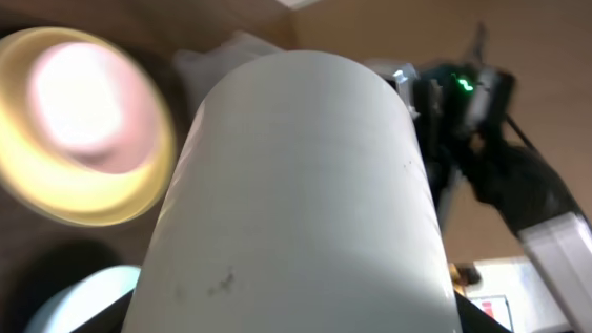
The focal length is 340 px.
measured depth of the surface at (28, 116) (cm): 27.6
the surface at (113, 259) camera distance (cm): 32.9
lens-to-surface at (334, 18) distance (cm): 93.9
sensor-to-surface at (118, 159) distance (cm): 35.0
closest to lens, the surface at (562, 237) or the surface at (20, 286): surface at (20, 286)
measured distance the surface at (20, 286) to the surface at (113, 259) (cm): 8.1
